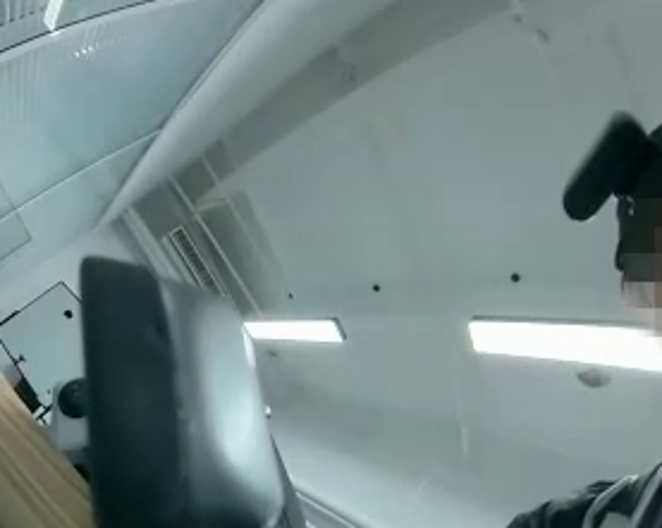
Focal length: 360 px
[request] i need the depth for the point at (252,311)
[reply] The depth is 150.3in.
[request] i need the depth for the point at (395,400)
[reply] The depth is 132.6in.
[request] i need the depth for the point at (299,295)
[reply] The depth is 140.3in.
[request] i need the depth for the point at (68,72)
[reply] The depth is 31.9in.
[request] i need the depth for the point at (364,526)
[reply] The depth is 87.9in.
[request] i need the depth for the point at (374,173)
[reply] The depth is 100.2in.
